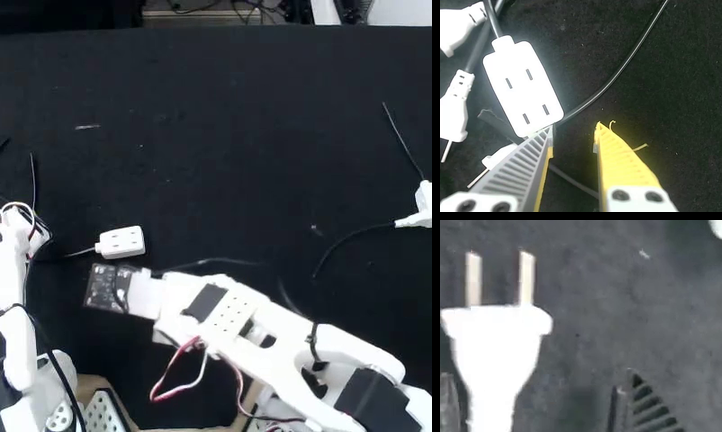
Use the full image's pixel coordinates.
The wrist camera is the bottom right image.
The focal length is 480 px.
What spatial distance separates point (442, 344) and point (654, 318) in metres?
0.058

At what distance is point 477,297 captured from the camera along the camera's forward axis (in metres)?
0.119

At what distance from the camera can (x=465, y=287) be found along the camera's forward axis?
0.120 metres

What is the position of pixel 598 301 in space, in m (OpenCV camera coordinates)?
(0.005, -0.006, 0.132)

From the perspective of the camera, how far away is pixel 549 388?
0.131 meters

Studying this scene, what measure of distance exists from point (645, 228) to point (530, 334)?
43mm

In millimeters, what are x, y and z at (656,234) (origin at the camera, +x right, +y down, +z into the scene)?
(19, -24, 133)

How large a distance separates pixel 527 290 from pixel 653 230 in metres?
0.037

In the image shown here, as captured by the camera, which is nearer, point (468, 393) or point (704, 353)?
point (468, 393)

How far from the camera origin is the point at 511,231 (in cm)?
12.1

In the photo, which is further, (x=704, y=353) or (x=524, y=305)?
(x=704, y=353)

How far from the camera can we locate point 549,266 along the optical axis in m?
0.126

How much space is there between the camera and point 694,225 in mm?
136

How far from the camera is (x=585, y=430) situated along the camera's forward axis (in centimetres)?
13.7

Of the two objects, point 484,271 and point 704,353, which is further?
point 704,353

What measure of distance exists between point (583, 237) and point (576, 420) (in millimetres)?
50

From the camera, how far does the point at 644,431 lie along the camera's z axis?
0.352ft
